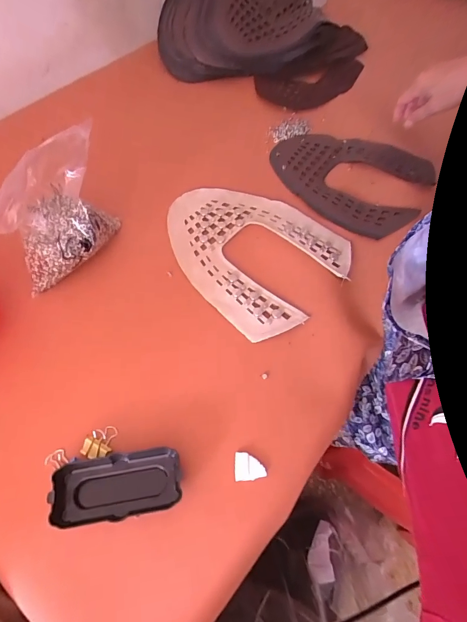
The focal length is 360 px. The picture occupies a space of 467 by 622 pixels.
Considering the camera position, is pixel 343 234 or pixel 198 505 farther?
pixel 343 234

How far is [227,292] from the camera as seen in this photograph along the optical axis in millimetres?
445

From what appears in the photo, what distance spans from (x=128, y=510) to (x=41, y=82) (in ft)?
2.319

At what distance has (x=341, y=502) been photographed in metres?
1.014

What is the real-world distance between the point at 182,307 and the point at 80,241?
0.473 feet

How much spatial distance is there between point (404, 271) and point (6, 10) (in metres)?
0.634

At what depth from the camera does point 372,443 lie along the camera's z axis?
0.505m

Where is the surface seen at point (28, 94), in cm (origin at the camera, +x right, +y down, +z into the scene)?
(-36.5, -38.4, 63.1)

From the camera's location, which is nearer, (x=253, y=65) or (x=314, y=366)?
(x=314, y=366)

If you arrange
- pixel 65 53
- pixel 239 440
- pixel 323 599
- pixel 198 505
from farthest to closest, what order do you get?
pixel 323 599 > pixel 65 53 > pixel 239 440 > pixel 198 505

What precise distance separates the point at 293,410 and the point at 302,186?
0.335 m

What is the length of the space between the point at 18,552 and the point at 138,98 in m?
0.724

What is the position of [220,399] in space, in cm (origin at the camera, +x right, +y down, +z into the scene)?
(-1.4, 9.4, 37.9)

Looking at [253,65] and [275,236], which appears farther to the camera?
[253,65]

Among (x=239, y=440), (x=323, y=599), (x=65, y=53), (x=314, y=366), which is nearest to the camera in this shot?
(x=239, y=440)

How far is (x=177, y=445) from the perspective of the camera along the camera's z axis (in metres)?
0.348

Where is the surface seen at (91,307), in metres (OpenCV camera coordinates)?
(-0.175, -0.005, 0.439)

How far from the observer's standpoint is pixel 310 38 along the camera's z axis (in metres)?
0.623

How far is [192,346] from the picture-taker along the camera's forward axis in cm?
41.7

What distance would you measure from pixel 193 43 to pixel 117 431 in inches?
23.92

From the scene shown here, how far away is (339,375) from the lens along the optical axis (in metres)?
0.385

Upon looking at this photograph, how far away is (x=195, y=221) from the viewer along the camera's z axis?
49.9 cm

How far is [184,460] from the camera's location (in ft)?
1.113
